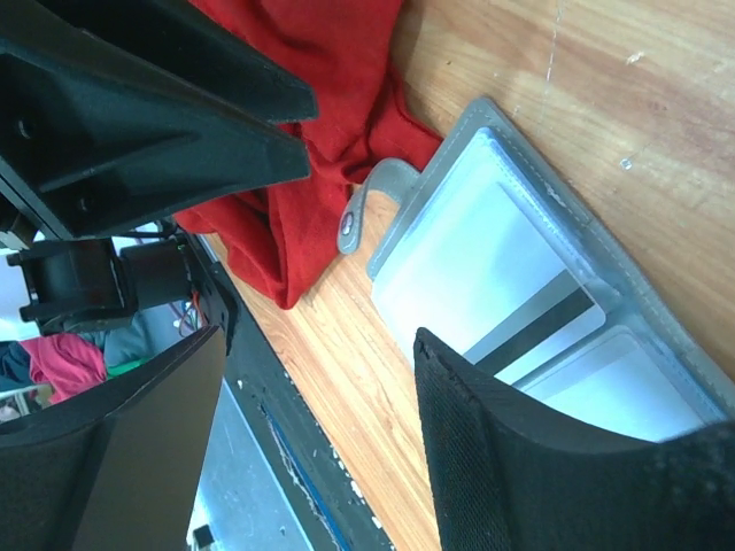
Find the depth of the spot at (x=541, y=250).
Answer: Roughly 15.4 cm.
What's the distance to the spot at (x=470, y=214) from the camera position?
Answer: Roughly 17.3 cm.
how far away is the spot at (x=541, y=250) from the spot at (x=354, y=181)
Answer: Roughly 10.1 cm.
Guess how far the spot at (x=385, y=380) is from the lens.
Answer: Roughly 26.1 cm.
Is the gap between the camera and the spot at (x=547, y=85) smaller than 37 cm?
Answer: Yep.
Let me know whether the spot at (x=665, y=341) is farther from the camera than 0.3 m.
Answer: Nope.
